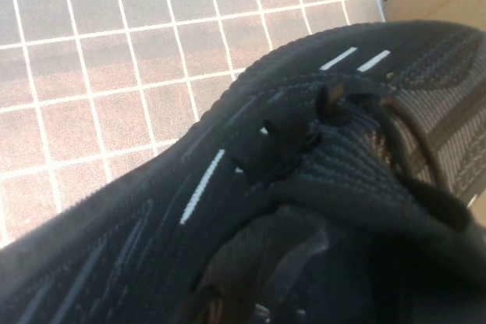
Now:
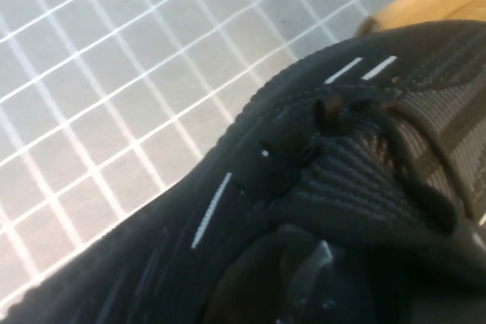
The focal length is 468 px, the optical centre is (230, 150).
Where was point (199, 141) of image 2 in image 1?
out of view
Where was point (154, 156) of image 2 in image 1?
out of view
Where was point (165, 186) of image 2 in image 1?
[219, 14]
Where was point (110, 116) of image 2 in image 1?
out of view
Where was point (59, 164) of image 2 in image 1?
out of view
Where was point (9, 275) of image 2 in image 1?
[47, 21]
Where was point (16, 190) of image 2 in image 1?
out of view
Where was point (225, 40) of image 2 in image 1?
out of view
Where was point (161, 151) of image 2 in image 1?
out of view
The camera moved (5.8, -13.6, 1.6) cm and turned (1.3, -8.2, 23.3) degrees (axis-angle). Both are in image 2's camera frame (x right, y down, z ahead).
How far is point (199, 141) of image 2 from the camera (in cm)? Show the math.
Same point in image 1: out of view, so can't triangulate
Estimated depth ≈ 40.1 cm
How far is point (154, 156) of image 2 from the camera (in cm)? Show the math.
Same point in image 1: out of view, so can't triangulate
Estimated depth ≈ 39.7 cm
